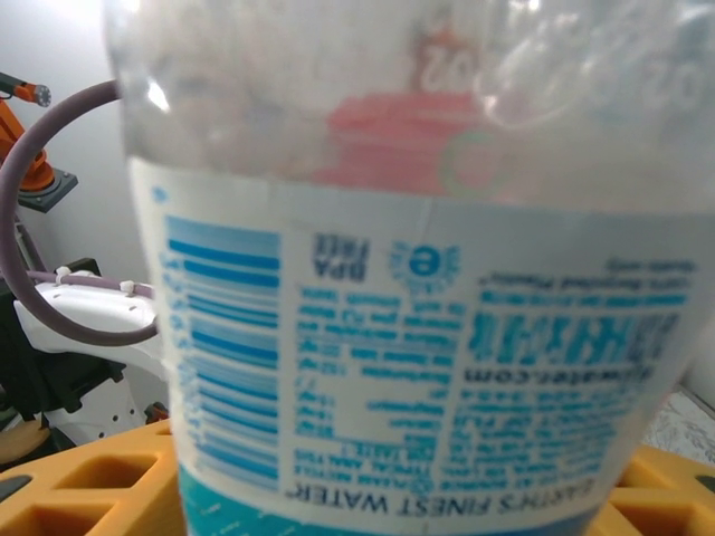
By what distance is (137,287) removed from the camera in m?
0.338

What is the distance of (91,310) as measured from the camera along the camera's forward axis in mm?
325

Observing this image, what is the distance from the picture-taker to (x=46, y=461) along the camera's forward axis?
0.068m

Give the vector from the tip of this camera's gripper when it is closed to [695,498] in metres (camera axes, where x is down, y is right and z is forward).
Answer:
(-0.003, 0.044, -0.035)

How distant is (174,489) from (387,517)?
0.033 metres

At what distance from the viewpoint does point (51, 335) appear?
351 mm

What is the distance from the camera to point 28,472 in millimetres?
65

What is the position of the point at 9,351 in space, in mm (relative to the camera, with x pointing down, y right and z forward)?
(69, -286, 357)

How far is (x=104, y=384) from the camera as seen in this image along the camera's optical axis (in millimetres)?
427

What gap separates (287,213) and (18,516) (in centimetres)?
5.2

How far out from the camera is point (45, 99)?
60.5 centimetres

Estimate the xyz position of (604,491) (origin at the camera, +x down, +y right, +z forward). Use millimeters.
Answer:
(31, 34, 59)

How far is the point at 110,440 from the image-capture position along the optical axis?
0.075m

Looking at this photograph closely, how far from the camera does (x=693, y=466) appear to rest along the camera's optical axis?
66 millimetres

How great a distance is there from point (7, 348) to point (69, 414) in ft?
0.271

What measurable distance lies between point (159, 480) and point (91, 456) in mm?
15

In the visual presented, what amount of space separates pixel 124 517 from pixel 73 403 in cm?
42.1

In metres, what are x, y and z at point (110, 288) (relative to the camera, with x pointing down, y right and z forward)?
(0.017, -0.198, 0.349)
